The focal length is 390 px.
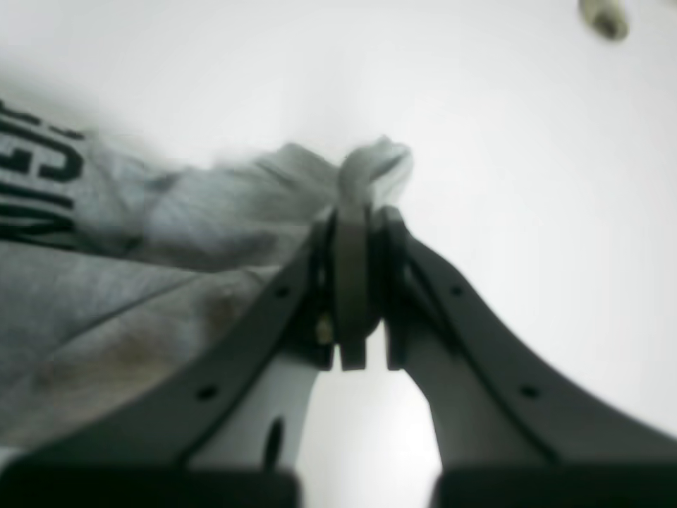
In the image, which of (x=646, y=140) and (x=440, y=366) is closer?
(x=440, y=366)

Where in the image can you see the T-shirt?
[95, 296]

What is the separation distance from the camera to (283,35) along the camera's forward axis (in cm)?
32.7

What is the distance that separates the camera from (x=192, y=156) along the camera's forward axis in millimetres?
280

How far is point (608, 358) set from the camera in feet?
1.002

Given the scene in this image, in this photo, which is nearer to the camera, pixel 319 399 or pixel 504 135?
pixel 319 399

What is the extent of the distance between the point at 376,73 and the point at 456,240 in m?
0.162

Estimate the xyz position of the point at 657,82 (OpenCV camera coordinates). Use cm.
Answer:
(37.5, -20.2, 42.1)

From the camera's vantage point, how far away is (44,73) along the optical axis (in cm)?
27.7

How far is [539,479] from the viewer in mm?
36

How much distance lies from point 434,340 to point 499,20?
0.434 metres

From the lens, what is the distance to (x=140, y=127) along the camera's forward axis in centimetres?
28.0

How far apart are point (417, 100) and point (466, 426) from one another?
321 mm

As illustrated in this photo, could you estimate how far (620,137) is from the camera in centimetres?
38.2

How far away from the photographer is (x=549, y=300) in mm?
308

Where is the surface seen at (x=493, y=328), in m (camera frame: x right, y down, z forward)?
(0.029, 0.014, 0.071)

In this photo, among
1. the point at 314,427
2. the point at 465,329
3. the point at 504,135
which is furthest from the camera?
the point at 504,135

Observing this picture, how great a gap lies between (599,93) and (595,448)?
0.472 metres
